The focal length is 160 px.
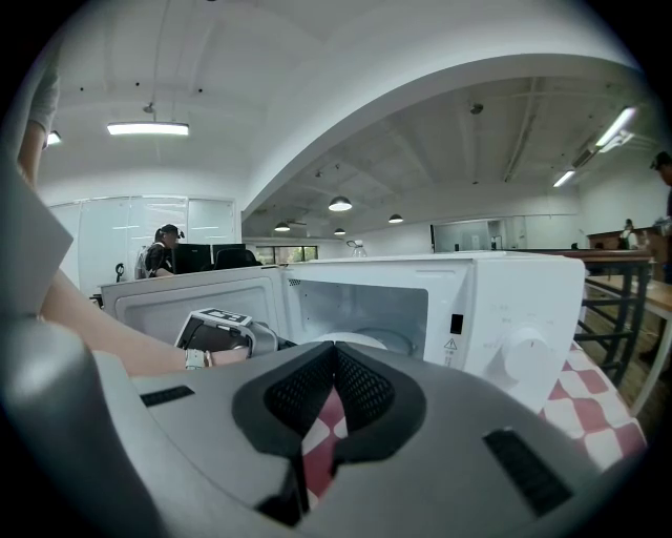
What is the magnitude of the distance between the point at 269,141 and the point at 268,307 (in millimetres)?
2903

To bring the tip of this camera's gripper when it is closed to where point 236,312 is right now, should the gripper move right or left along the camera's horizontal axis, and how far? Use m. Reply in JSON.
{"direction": "left", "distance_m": 0.190}

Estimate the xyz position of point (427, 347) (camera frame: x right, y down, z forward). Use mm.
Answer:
(107, 94, 161)

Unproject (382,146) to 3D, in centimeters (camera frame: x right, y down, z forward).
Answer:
(98.8, -263.2, 288.2)

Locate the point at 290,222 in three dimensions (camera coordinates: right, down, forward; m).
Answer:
(-1.789, -1.733, 5.777)

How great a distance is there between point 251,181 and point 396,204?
4814 mm

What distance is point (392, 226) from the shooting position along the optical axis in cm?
587.3

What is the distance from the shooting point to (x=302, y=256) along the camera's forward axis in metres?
6.61

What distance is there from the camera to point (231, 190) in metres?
2.73

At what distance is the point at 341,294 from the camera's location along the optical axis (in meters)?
0.51

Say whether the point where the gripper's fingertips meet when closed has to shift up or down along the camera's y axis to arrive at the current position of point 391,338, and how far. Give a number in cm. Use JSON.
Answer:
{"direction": "down", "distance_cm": 11.9}

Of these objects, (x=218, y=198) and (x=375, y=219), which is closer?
(x=218, y=198)

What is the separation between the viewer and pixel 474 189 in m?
3.69

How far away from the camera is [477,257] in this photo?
11.9cm

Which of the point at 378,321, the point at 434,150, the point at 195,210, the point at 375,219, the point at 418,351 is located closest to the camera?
the point at 418,351

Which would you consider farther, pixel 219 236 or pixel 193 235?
pixel 219 236

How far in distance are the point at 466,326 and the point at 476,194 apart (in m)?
5.92

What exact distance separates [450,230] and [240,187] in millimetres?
6366

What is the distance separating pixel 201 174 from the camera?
7.412ft

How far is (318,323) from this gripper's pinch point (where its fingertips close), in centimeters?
34.3

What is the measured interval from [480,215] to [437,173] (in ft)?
6.09

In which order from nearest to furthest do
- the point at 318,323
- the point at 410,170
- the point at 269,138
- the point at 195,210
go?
the point at 318,323, the point at 269,138, the point at 195,210, the point at 410,170

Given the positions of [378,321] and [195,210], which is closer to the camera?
[378,321]

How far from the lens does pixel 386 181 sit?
14.471ft

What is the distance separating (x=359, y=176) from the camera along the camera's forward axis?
3958 millimetres

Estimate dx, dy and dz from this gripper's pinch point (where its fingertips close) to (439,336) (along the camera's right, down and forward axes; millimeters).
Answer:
(121, 24, 45)

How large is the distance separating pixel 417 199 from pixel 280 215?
486.7 centimetres
